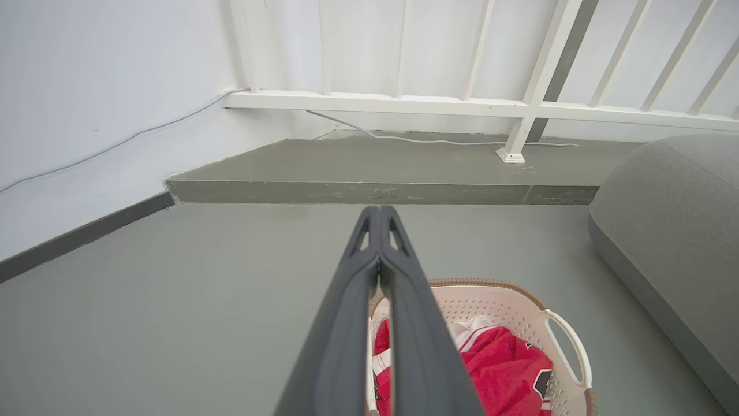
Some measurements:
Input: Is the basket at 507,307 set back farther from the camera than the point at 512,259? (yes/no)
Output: no
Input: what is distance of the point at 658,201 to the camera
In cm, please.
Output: 48.2
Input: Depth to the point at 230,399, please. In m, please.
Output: 0.417
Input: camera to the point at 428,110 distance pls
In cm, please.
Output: 76.4
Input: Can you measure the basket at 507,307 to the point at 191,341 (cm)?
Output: 55.3
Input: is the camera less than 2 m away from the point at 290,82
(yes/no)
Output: yes
